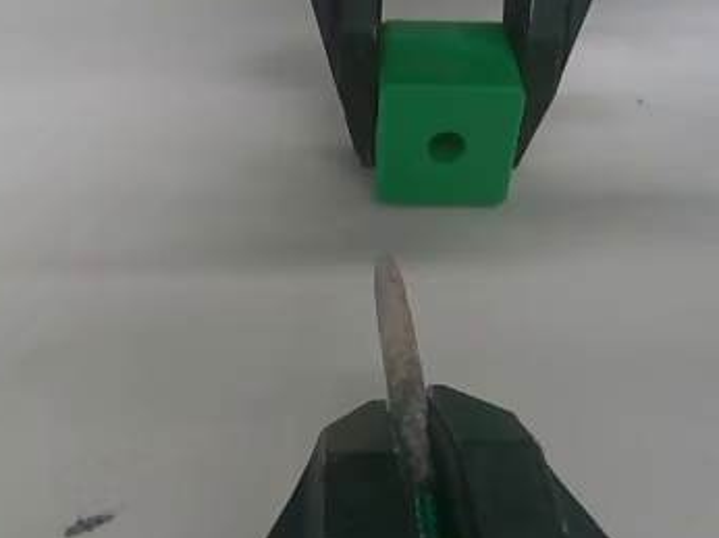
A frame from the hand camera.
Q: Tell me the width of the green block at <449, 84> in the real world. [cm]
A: Best guess: 2.8 centimeters.
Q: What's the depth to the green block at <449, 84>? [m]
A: The depth is 0.157 meters.
